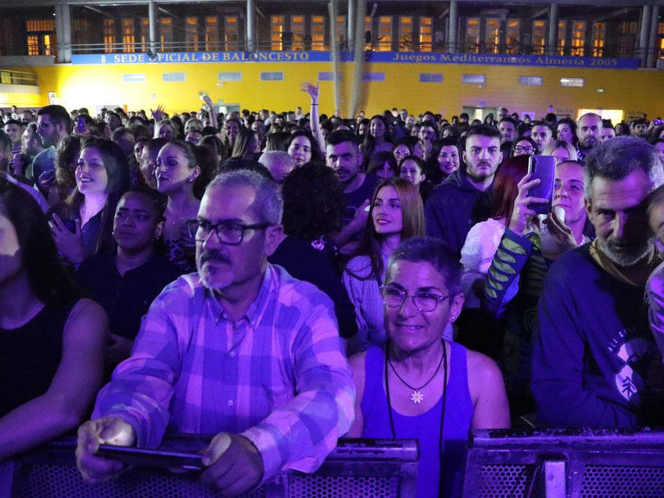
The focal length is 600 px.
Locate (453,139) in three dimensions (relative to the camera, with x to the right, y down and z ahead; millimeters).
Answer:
(1218, -1098, 6010)

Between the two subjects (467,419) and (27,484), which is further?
(467,419)

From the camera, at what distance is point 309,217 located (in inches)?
110

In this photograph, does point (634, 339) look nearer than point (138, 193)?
Yes

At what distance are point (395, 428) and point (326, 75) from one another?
25.2 m

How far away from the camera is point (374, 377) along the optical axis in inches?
67.5

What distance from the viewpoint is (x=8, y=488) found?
1174mm

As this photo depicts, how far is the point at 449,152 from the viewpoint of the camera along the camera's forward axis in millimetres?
5724

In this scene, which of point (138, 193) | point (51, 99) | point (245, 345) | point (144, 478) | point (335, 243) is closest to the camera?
point (144, 478)

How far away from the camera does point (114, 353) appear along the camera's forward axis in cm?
217

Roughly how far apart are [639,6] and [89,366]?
30579mm

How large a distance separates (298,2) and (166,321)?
2933 centimetres

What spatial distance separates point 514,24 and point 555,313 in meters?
30.9

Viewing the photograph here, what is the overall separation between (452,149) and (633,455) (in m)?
4.83

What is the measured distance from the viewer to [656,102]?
25520 millimetres

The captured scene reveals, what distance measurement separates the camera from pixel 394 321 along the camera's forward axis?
174 cm

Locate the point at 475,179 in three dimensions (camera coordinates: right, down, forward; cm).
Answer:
(104, -50, 432)

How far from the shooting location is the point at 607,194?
173 centimetres

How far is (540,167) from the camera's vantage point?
8.17ft

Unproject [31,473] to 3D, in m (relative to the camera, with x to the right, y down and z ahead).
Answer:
(-0.60, 0.45, 1.18)

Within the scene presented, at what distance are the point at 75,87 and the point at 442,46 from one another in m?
17.0

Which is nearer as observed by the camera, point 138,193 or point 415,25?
point 138,193

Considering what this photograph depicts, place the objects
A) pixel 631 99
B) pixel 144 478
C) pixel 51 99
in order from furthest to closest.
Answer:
pixel 631 99 > pixel 51 99 > pixel 144 478
